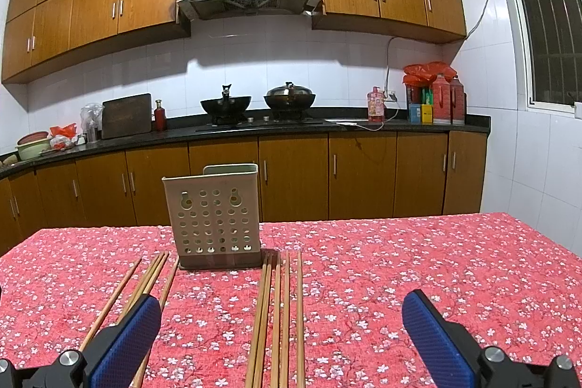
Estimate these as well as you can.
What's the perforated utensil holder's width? Roughly 12.5 cm
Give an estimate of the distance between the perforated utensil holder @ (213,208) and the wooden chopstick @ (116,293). Roughly 18.2 cm
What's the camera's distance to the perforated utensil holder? Roughly 38.7 cm
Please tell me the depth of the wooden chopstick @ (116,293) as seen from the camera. Roughly 34.0 cm
